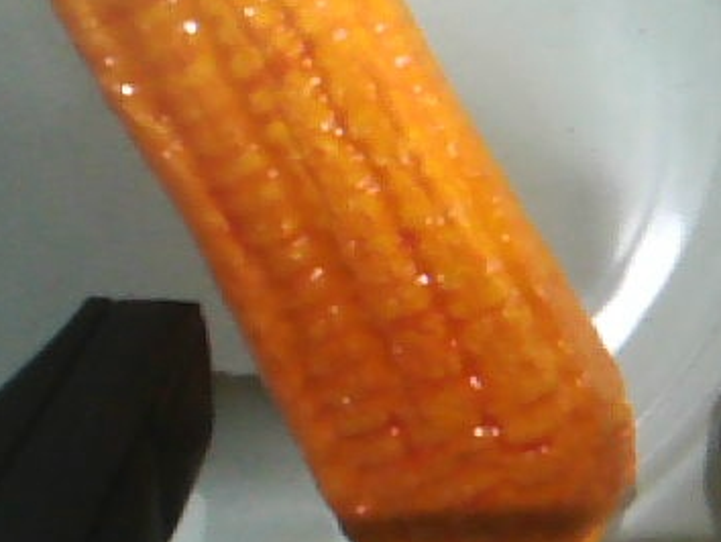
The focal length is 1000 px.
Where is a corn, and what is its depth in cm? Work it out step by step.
Position in the image: (438, 369)
Opposite edges: (175, 201), (432, 55)
Apparent size = √((432 − 175)² + (201 − 55)²) = 296 px
Actual size ≈ 3.6 cm
Depth = focal length × actual size ÷ apparent size = 1000 × 3.6 ÷ 296 = 12.2 cm
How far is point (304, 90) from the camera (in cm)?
11.6
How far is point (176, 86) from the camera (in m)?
0.116
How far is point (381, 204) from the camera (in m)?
0.116
